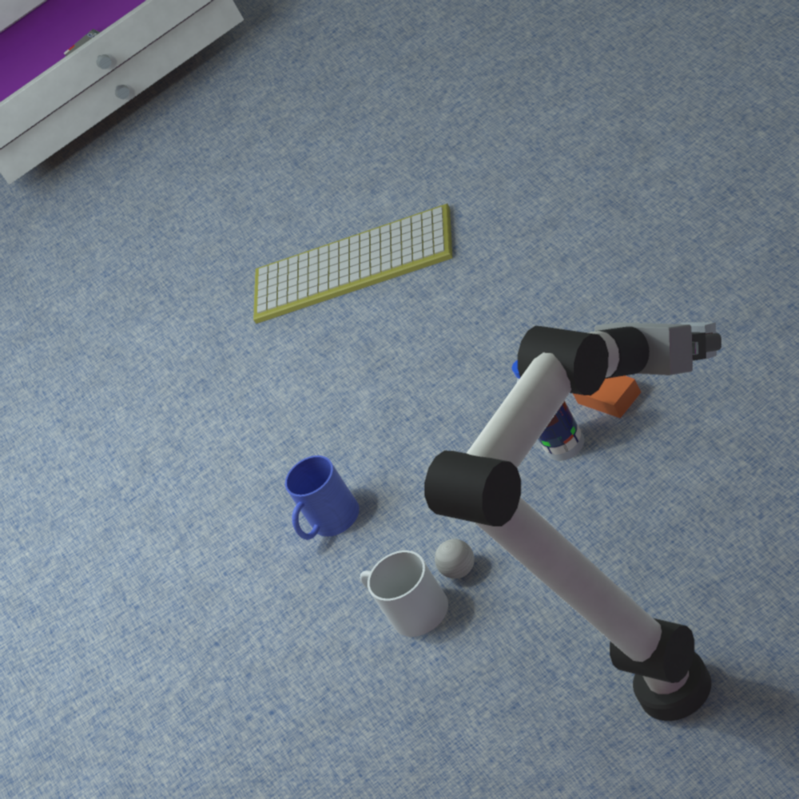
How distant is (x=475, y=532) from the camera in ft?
11.134

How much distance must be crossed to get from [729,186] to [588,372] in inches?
39.81

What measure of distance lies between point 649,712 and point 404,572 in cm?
47.1

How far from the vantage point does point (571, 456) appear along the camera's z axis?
11.204 feet

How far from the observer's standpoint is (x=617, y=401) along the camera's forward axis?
3414mm

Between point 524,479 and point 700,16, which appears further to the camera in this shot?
point 700,16

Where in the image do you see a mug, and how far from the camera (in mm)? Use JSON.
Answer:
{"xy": [320, 498], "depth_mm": 3453}

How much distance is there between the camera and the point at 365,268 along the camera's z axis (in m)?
3.883

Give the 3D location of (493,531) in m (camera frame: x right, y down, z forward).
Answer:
(0.107, 0.151, 2.660)

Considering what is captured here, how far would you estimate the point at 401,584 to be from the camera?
3.347 meters

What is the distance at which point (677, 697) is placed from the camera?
2998 mm

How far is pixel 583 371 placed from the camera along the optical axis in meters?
2.751

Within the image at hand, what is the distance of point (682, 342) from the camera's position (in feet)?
9.355

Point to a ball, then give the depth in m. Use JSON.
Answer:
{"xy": [454, 558], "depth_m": 3.306}

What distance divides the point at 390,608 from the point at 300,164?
1177 millimetres

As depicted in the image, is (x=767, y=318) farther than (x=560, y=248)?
No

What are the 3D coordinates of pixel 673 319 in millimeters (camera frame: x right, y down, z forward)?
(414, -120, 3525)

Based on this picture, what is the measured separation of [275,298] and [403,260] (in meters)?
0.236

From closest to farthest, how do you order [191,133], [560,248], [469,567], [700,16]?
[469,567] < [560,248] < [700,16] < [191,133]
